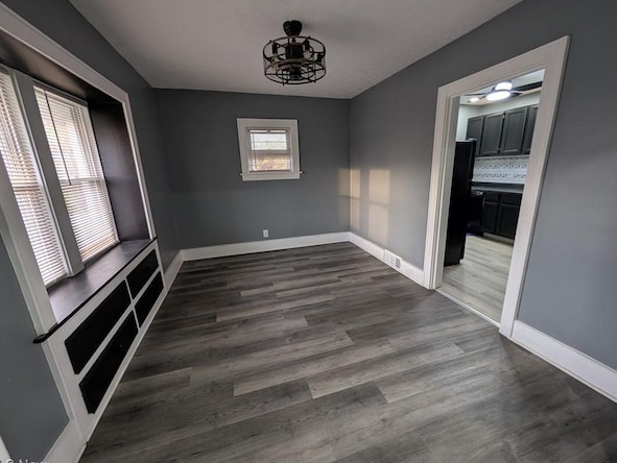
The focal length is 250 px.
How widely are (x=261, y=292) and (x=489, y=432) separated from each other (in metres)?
2.24

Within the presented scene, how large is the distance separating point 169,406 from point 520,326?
2548mm

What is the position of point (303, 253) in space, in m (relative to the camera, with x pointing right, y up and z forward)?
(-0.07, -0.36, 4.12)

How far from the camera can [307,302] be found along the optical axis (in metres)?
2.66

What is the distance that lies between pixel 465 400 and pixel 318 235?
326 cm

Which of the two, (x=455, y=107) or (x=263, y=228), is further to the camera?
(x=263, y=228)

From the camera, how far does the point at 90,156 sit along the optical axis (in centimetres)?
229

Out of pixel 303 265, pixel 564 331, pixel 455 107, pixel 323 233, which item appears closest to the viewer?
pixel 564 331

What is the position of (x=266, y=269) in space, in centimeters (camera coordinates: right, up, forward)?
(-58, -53, 357)

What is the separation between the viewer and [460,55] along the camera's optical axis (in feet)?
6.98

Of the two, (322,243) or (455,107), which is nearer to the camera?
(455,107)

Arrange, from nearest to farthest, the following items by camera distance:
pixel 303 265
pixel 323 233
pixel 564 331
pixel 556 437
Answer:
pixel 556 437 → pixel 564 331 → pixel 303 265 → pixel 323 233

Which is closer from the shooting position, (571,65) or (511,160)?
(571,65)

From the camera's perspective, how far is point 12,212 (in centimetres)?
107

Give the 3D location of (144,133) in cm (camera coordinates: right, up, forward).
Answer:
(-183, 110, 286)

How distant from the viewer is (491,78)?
6.22 feet

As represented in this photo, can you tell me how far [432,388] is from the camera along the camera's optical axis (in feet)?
5.27

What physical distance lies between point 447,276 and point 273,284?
221 cm

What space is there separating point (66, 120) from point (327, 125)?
3.16 meters

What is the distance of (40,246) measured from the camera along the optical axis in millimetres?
1605

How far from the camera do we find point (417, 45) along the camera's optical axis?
7.44 feet

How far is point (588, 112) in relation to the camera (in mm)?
1387

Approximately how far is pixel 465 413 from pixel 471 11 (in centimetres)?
269
